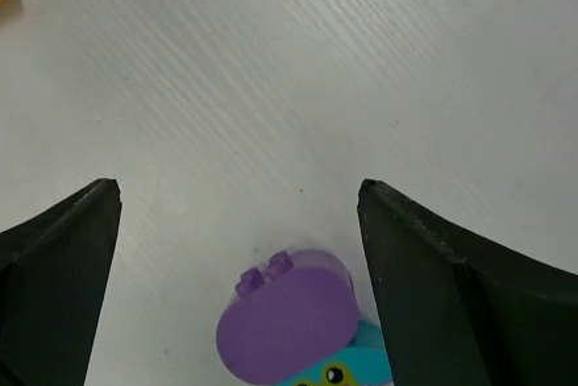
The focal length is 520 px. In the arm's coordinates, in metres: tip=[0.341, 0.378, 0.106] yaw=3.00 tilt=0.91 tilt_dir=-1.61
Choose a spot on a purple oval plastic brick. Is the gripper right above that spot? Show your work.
Purple oval plastic brick: pixel (289, 323)
Going straight down, the gripper lands at: (268, 170)
Error right in the picture ≈ 0.011 m
Error up in the picture ≈ -0.061 m
Picture right, in the arm's axes = (cos(yaw), sin(yaw)) = (cos(3.00), sin(3.00)) = (-0.990, 0.141)
Picture up, in the arm's axes = (-sin(yaw), cos(yaw)) = (-0.141, -0.990)
Move = error right · picture right + error up · picture up = 0.011 · (-0.990, 0.141) + (-0.061) · (-0.141, -0.990) = (-0.002, 0.062) m
Goal = tip + move = (0.341, 0.378) + (-0.002, 0.062) = (0.339, 0.440) m
Length of the move = √((-0.002)² + 0.062²) = 0.062 m
Lined up (within 0.02 m)? 0.062 ≥ 0.02, so no
